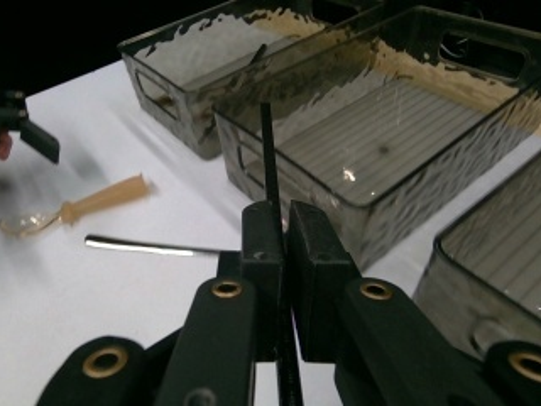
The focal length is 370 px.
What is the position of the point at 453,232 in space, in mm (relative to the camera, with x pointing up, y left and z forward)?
(-15, -92, 191)

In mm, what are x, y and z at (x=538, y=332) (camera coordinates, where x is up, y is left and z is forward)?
(-52, -108, 156)

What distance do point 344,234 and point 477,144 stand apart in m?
0.12

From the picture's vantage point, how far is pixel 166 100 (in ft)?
1.20

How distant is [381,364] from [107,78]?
21.49 inches

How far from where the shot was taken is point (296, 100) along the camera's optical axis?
1.140 ft

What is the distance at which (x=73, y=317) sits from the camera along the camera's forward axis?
25.1 centimetres

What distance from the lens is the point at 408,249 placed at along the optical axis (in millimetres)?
271

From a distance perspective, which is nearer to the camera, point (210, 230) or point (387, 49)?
point (210, 230)

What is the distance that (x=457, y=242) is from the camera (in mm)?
214

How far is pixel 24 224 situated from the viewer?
0.32 meters

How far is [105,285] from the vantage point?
268 mm

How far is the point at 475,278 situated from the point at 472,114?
264 millimetres

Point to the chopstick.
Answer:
(267, 153)

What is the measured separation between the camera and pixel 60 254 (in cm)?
29.1

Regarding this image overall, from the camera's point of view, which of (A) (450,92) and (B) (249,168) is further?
(A) (450,92)

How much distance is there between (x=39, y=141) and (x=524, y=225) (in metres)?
0.39

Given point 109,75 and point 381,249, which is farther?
point 109,75
